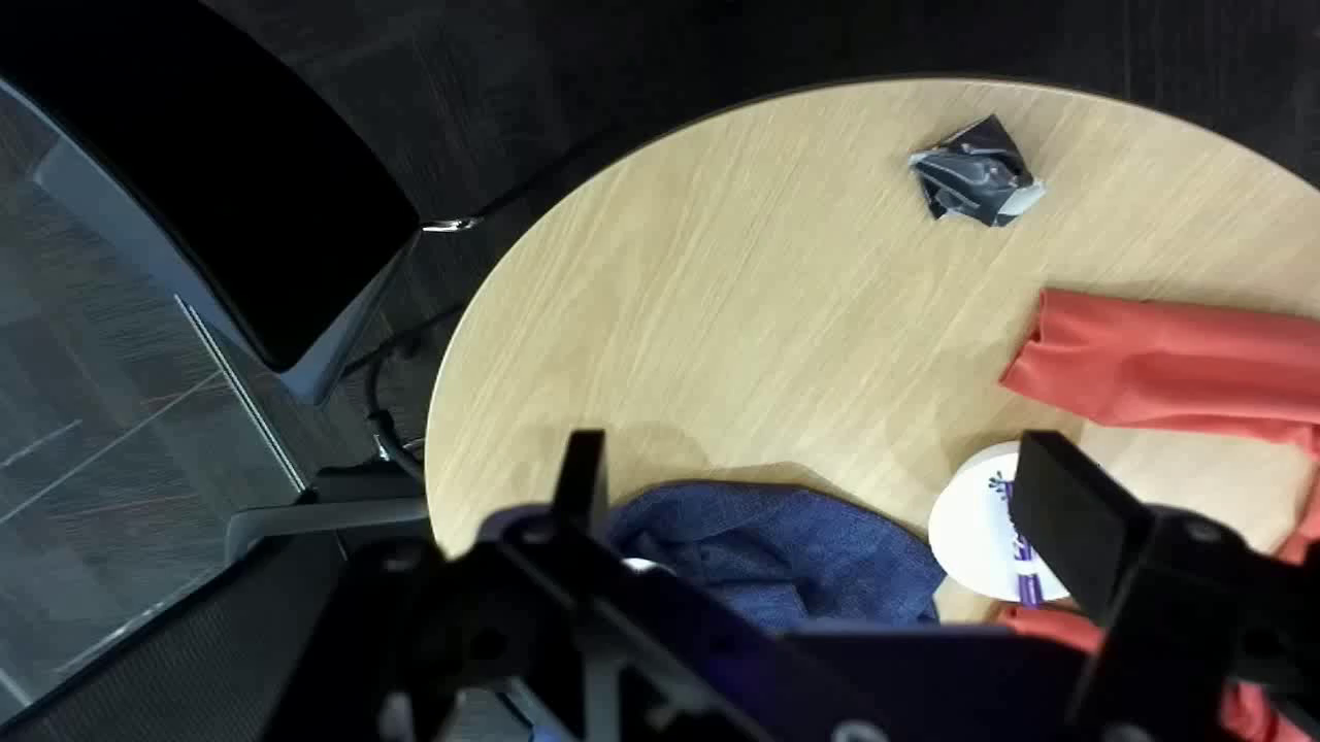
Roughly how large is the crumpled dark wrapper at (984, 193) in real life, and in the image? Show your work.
Physical size: about 7.0 cm
Edges: (954, 134), (1001, 226)
Size in the image = sqrt((1001 - 954)^2 + (226 - 134)^2) = 103 px
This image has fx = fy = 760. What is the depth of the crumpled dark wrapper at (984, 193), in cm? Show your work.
Depth = focal length * physical size / size in the image = 760 * 7.0 / 103 = 51.7 cm
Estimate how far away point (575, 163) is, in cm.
135.9
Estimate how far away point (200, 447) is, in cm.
183.4
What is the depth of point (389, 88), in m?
1.358
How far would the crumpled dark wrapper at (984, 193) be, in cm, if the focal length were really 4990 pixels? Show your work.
Depth = focal length * physical size / size in the image = 4990 * 7.0 / 103 = 339.1 cm
